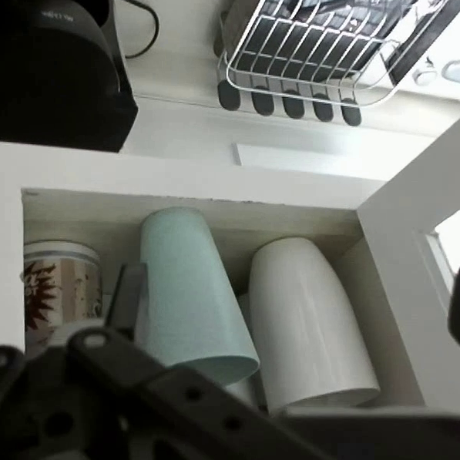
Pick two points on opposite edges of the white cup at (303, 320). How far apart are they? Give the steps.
Physical size ≈ 14.8 cm
Edges: (282, 238), (322, 395)
Apparent size = √((322 - 282)² + (395 - 238)²) = 162 px
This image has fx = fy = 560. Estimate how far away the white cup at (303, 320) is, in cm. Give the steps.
Distance from the camera = focal length · physical size / apparent size = 560 · 14.8 / 162 = 51.2 cm
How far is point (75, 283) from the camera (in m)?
0.46
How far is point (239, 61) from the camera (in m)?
0.97
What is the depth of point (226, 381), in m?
0.43
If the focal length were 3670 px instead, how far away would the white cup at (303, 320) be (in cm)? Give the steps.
Distance from the camera = focal length · physical size / apparent size = 3670 · 14.8 / 162 = 335.3 cm
